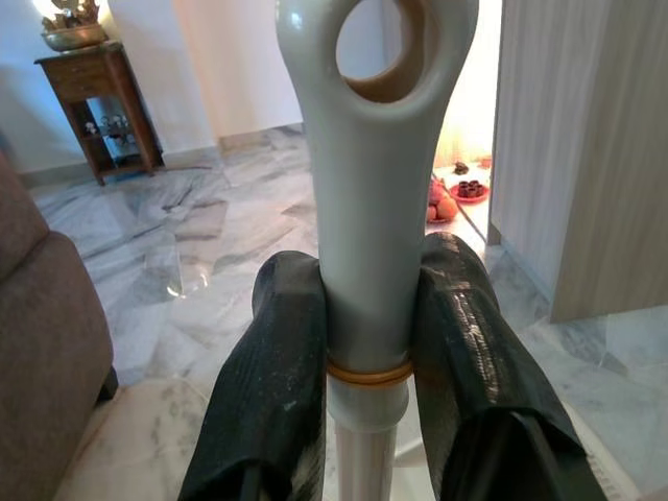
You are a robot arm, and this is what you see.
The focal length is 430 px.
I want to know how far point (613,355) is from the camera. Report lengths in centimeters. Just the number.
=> 98.4
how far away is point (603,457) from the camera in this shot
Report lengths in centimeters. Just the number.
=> 80.1
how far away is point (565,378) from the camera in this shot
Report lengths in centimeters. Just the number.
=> 95.0
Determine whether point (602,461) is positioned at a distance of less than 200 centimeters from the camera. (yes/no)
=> Yes.
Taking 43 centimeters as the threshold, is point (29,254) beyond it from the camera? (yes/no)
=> Yes.
